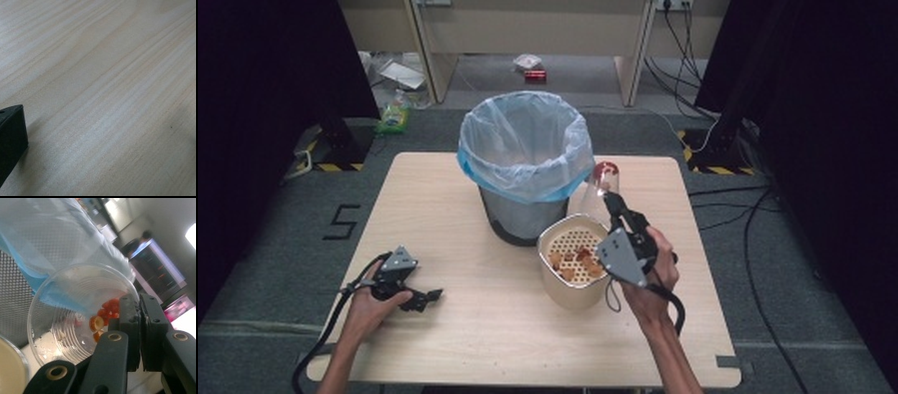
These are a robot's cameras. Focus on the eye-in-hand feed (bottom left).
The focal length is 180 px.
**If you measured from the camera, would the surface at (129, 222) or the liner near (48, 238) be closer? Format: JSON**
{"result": "liner near (48, 238)"}

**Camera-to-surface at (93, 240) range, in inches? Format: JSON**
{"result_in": 6.6}

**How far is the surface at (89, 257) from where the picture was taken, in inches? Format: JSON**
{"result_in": 6.8}

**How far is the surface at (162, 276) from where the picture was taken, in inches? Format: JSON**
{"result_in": 72.2}

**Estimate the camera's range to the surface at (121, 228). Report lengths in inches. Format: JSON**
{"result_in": 94.6}

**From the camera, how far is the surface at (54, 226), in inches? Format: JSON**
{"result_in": 6.4}

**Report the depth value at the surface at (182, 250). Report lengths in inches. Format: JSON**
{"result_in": 84.0}

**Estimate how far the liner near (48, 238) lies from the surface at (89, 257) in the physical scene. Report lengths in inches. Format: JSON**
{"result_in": 1.6}

